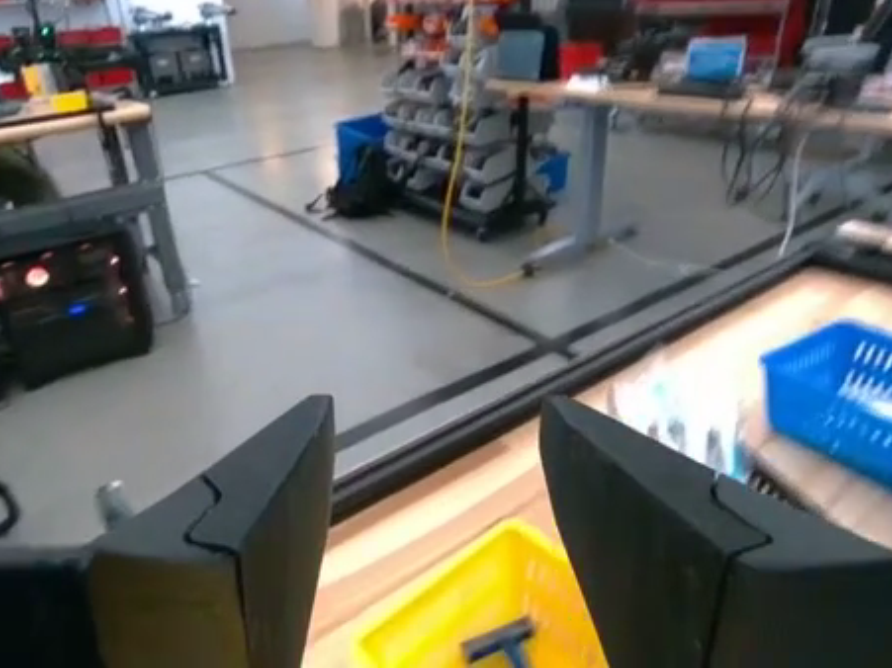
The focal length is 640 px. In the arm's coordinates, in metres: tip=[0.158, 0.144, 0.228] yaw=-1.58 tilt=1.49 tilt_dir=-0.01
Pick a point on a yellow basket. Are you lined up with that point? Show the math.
Yellow basket: at (503, 582)
Spot straight below the gripper: below the picture
Gap right in the picture ≈ 0.045 m
Gap up in the picture ≈ 0.153 m
Picture right, in the arm's axes = (cos(yaw), sin(yaw)) = (cos(-1.58), sin(-1.58)) = (-0.009, -1.000)
Picture up, in the arm's axes = (-sin(yaw), cos(yaw)) = (1.000, -0.009)
Move = gap right × picture right + gap up × picture up = 0.045 × (-0.009, -1.000) + 0.153 × (1.000, -0.009) = (0.153, -0.046) m
Target = tip + move = (0.158, 0.144) + (0.153, -0.046) = (0.311, 0.098) m
Distance to move = √(0.153² + (-0.046)²) = 0.160 m
Lined up (within 0.02 m)? 0.160 ≥ 0.02, so no
